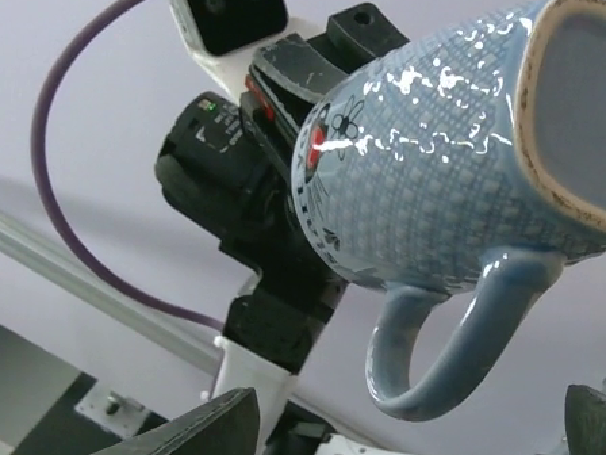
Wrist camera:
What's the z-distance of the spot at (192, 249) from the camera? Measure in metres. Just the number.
0.808
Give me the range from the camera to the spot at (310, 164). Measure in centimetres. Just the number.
15.6
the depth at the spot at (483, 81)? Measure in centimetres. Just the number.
10.0
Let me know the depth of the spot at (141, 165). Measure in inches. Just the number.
31.1
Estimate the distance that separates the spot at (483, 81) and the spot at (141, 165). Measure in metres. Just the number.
0.728
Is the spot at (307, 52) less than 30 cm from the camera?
yes
